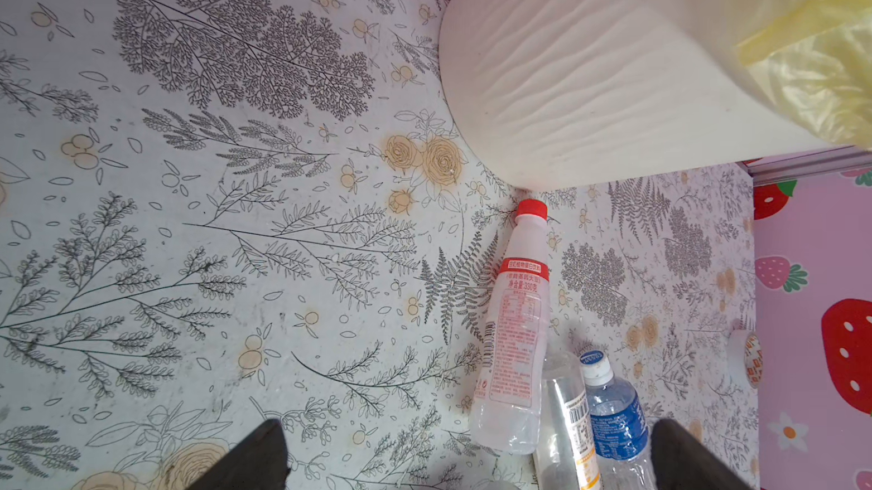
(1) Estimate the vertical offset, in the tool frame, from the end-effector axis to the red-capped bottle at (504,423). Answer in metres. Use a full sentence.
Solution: The gripper's vertical error to the red-capped bottle at (504,423), expressed in its own frame, is 0.163 m down.
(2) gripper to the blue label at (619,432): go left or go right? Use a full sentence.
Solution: The lateral correction needed for the blue label at (619,432) is to the right.
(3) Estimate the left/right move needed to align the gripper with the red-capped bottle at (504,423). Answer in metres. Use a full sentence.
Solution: Relative to the jaws, the side-to-side position of the red-capped bottle at (504,423) is 0.027 m to the right.
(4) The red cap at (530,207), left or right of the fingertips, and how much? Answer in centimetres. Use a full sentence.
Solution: The lateral move that lines the hand up with the red cap at (530,207) is 6.0 cm to the right.
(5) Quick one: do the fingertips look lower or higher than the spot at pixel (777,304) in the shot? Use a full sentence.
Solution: The fingertips are lower in the shot.
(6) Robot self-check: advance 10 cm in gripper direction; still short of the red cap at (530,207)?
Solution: yes
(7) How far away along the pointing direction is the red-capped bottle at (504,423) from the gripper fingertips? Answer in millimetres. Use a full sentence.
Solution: The gripper's remaining advance to be level with the red-capped bottle at (504,423) is 128 mm.
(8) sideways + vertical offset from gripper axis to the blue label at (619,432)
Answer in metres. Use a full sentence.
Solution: Aligning the claw with the blue label at (619,432) in the gripper's own frame takes 0.146 m to the right and 0.243 m down.
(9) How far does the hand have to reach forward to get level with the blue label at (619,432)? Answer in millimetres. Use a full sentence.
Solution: In the gripper's forward direction, the gap from the tips to the blue label at (619,432) measures 178 mm.
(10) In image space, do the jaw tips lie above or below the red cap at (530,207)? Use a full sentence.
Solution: The jaw tips appear below the red cap at (530,207) in the picture.
